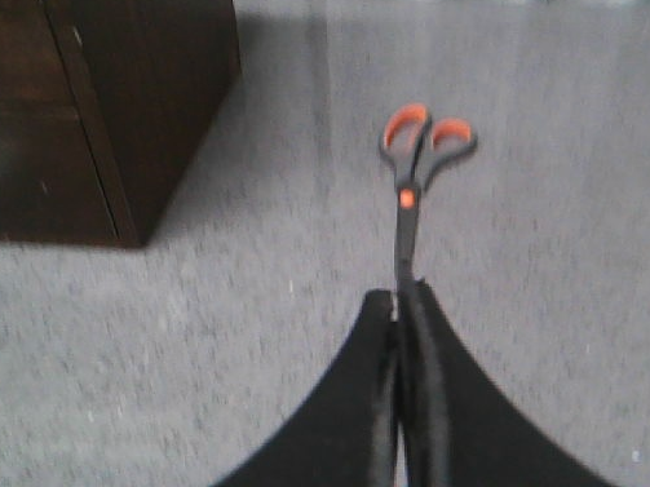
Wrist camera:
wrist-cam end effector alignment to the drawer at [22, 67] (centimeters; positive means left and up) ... (+19.2, +0.1)
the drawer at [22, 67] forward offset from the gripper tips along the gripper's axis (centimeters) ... 22.3
